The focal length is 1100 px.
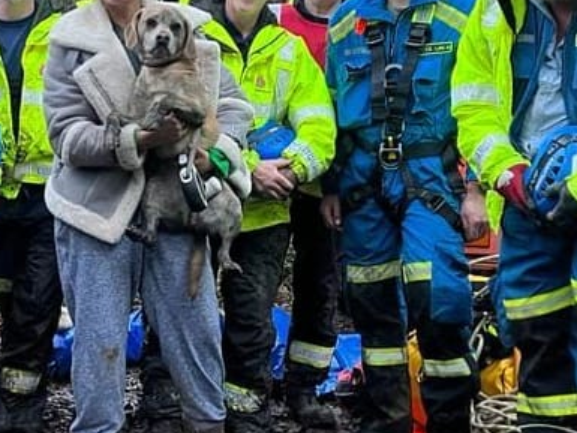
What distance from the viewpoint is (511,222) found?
392 cm

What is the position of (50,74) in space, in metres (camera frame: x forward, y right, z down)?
(3.78, -0.83, -0.50)

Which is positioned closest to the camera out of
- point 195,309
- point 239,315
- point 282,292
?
point 195,309

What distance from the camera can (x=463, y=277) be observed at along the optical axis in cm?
427

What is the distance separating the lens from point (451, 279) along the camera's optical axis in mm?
4243

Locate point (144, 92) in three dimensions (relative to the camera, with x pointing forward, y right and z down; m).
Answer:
(3.67, -0.48, -0.42)

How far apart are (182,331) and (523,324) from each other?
1.19 meters

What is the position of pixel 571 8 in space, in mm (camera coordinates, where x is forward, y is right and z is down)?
(3751, 942, -696)

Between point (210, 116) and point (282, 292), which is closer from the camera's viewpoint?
point (210, 116)

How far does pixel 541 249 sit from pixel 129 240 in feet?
4.64

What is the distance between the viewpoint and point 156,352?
16.2 feet

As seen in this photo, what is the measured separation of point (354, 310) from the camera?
456cm

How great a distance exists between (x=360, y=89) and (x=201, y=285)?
116 cm

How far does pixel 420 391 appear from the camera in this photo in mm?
4515

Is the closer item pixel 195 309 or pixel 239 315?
pixel 195 309

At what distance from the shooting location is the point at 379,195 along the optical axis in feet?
14.6

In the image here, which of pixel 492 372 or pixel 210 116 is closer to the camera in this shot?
pixel 210 116

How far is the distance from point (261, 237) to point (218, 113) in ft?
2.36

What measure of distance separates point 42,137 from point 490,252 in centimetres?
311

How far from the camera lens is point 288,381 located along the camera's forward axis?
5137mm

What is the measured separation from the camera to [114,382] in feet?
12.5

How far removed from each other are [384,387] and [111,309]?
1334mm

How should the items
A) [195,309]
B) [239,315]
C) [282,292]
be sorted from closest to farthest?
[195,309]
[239,315]
[282,292]
